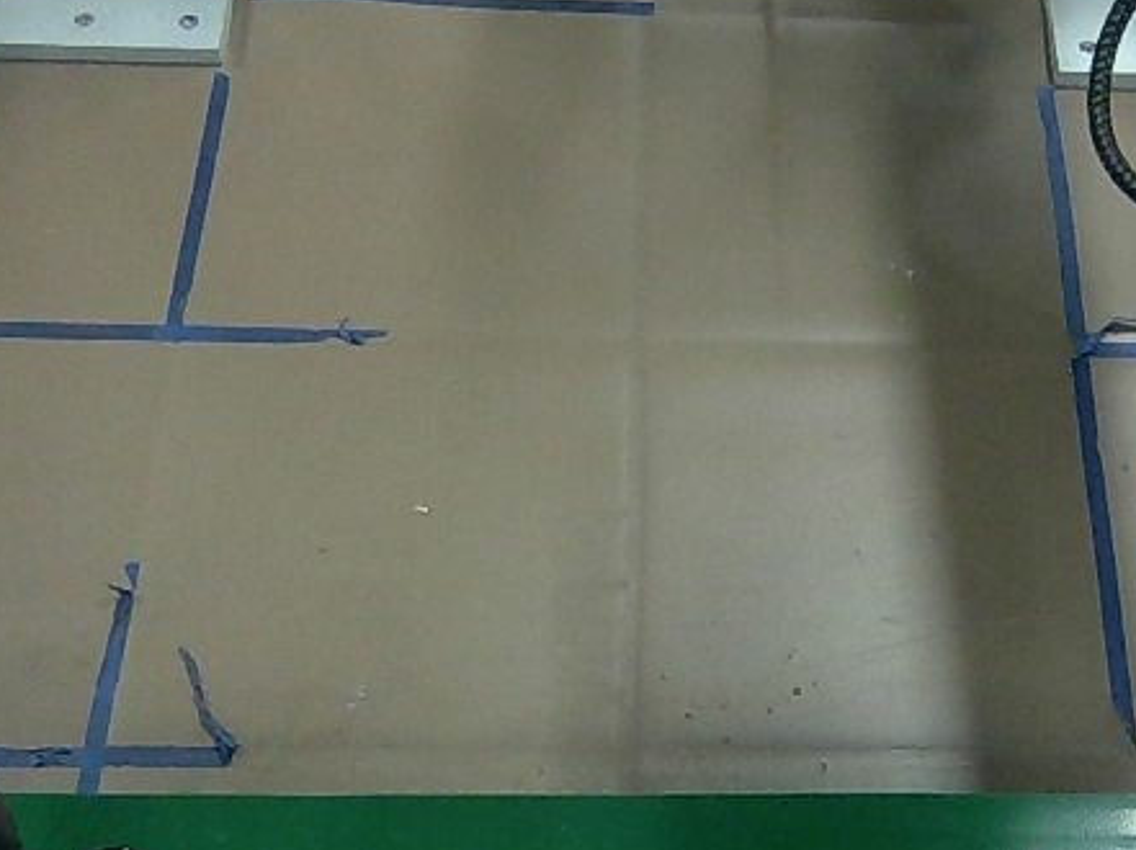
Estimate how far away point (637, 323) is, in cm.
97.7
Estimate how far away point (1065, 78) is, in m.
1.080
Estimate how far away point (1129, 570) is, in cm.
91.4
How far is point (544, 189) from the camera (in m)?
1.016
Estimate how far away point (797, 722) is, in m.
0.867
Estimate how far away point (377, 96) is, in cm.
104.6
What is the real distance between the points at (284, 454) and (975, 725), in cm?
38.1
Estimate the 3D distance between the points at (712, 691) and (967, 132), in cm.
38.4
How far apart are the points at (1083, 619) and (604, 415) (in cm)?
27.0
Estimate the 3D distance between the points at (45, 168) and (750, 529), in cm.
45.8
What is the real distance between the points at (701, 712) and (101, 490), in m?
0.329
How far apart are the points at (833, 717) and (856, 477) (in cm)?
13.5
